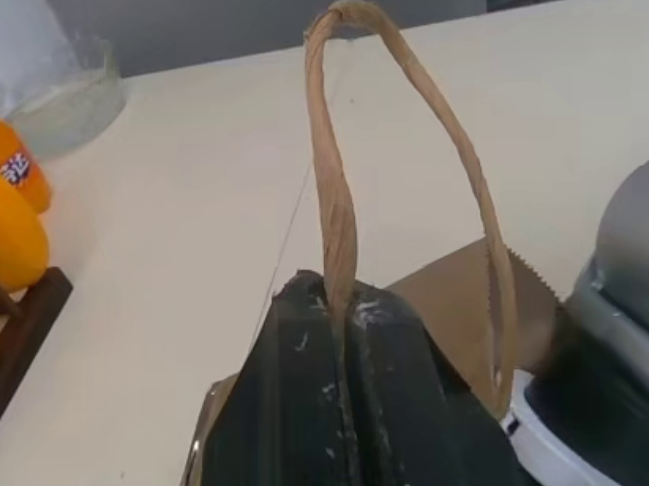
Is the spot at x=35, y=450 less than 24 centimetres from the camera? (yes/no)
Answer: no
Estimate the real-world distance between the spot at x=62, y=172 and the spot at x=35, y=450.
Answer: approximately 30.6 centimetres
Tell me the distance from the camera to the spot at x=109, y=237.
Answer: approximately 48.4 centimetres
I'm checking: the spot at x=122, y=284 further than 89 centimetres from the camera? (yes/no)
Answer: no
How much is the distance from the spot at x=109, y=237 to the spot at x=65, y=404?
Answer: approximately 15.0 centimetres
